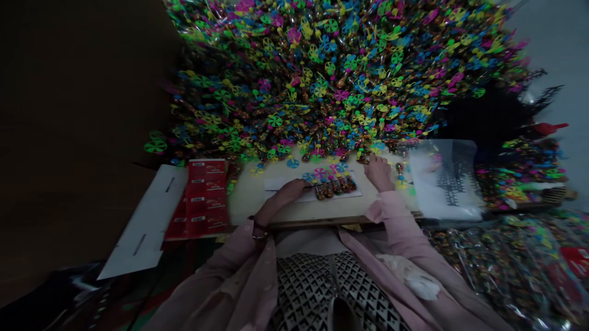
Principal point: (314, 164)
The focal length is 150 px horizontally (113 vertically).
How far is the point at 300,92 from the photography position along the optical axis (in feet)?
1.694

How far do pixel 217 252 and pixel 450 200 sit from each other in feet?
2.433

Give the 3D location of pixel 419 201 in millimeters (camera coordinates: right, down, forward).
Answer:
(368, 172, 513)

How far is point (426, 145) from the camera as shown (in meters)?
0.580

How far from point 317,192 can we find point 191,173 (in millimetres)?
360

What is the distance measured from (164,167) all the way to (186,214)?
7.34 inches

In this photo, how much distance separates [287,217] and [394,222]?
0.279 m

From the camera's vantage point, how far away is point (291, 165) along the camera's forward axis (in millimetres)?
507

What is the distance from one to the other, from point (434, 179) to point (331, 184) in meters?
0.416

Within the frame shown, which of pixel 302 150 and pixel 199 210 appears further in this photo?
pixel 302 150

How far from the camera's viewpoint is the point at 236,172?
46.4 cm

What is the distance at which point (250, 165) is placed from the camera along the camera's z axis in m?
0.484

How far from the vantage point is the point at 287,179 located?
18.09 inches

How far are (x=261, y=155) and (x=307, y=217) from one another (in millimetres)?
298

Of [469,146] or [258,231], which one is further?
[469,146]

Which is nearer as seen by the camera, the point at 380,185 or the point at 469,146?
the point at 380,185

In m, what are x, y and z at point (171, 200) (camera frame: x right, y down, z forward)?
(-0.388, 0.128, 0.396)

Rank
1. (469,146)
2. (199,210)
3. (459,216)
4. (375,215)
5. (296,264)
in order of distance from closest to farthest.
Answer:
(296,264) < (199,210) < (375,215) < (459,216) < (469,146)

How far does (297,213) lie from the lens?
0.418 metres

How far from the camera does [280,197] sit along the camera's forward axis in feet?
1.176

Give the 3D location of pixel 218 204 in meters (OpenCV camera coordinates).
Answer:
(-0.268, 0.146, 0.410)

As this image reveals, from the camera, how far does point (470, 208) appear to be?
1.741ft

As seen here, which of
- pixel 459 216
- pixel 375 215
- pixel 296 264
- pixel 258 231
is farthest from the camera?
pixel 459 216
